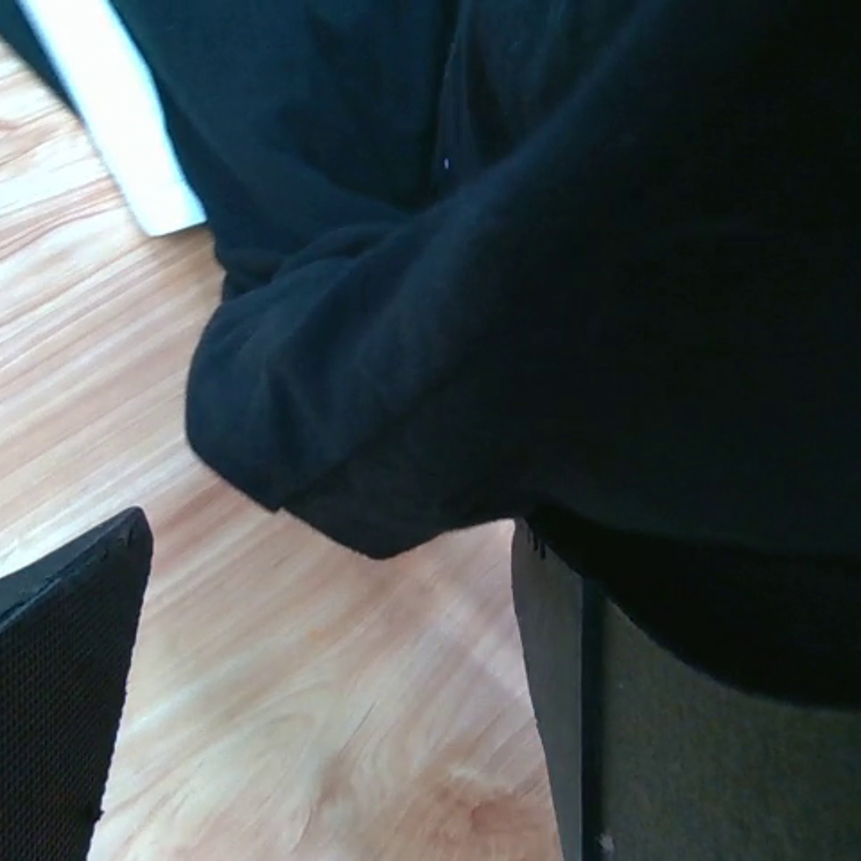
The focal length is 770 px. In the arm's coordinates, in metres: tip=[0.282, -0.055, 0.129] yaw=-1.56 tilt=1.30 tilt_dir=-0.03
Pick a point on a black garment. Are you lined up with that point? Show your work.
Black garment: pixel (723, 269)
Spot straight below the gripper: (292, 634)
Gap right in the image: about 0.025 m
Gap up in the image: about -0.002 m
Image right, in the arm's axes = (cos(yaw), sin(yaw)) = (cos(-1.56), sin(-1.56)) = (0.011, -1.000)
Image up, in the arm's axes = (-sin(yaw), cos(yaw)) = (1.000, 0.011)
Move = gap right * image right + gap up * image up = 0.025 * (0.011, -1.000) + (-0.002) * (1.000, 0.011) = (-0.002, -0.025) m
Target = tip + move = (0.282, -0.055) + (-0.002, -0.025) = (0.280, -0.080) m
Distance to move = sqrt((-0.002)^2 + (-0.025)^2) = 0.025 m
Lined up (within 0.02 m)? 0.025 >= 0.02, so no
